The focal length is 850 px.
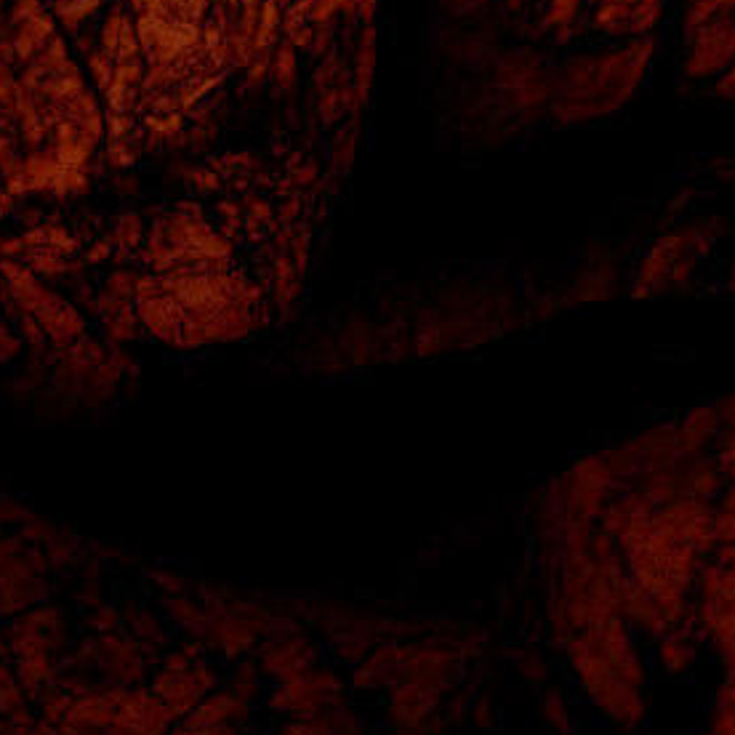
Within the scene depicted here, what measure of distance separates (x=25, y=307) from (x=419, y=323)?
3.98 m

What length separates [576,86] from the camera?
7348 millimetres

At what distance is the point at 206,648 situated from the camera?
614cm

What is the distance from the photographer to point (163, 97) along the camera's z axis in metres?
5.97

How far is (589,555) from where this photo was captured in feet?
17.7

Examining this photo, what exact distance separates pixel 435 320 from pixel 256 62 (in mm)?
3770

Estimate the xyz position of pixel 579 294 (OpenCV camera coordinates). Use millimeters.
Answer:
(1692, -682, 7690)

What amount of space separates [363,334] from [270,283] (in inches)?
84.5

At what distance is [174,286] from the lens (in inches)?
287

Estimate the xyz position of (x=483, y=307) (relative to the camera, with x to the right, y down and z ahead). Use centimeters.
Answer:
(105, -65, 871)

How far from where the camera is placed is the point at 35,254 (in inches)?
269

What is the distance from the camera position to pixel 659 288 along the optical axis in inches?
290

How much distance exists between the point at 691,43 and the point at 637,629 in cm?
471

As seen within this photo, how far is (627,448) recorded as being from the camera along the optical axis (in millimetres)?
5573

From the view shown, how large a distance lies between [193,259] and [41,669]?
10.9 feet

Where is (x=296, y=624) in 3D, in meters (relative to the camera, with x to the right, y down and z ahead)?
(-0.56, 1.77, 6.41)

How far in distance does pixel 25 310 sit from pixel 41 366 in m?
0.76

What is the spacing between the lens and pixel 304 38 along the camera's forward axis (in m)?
5.91
